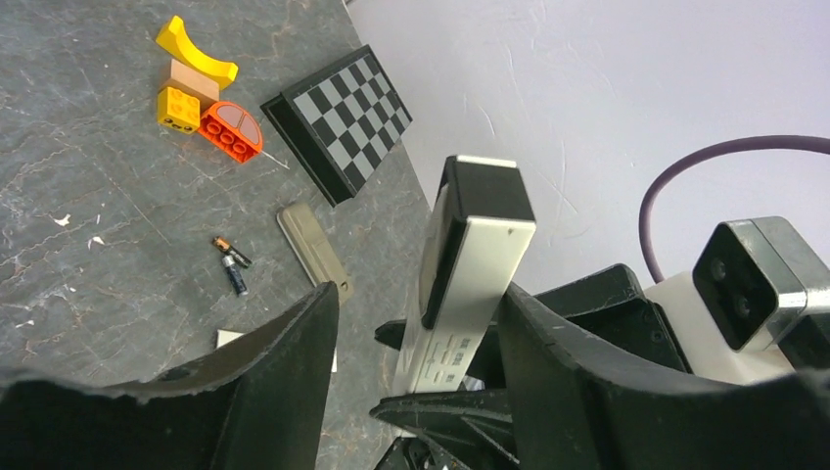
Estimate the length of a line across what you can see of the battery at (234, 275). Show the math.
Actual size ≈ 4.1 cm
Edges: (226, 255), (243, 295)
Size in the image = √((243 − 226)² + (295 − 255)²) = 43 px
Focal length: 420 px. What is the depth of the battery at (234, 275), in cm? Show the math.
Depth = focal length × actual size / size in the image = 420 × 4.1 / 43 = 40.0 cm
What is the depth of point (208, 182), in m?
0.424
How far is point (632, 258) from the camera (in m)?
0.756
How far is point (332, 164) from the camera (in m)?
0.549
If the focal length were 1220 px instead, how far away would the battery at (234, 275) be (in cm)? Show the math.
Depth = focal length × actual size / size in the image = 1220 × 4.1 / 43 = 116.3 cm
